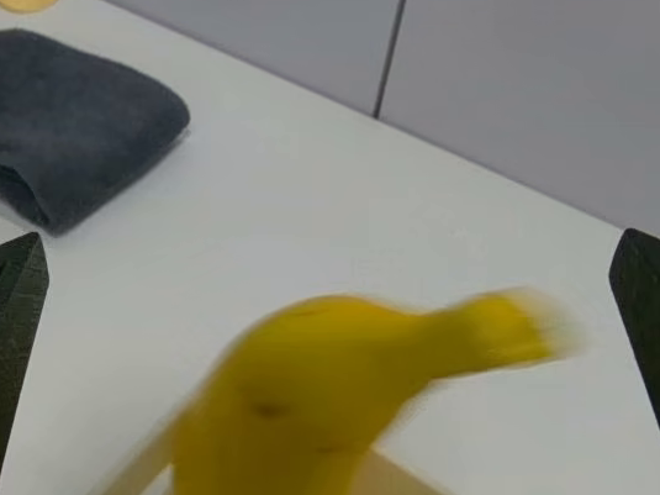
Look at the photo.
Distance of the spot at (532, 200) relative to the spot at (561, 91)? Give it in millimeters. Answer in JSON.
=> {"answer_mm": 62}
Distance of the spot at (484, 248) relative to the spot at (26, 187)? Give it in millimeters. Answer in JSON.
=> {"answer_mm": 227}
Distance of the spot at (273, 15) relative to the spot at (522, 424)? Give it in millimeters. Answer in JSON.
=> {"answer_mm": 268}
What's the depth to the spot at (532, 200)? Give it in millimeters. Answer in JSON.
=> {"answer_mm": 445}
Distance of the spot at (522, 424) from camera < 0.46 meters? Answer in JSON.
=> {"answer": true}
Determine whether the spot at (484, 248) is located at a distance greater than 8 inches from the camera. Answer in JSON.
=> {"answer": true}
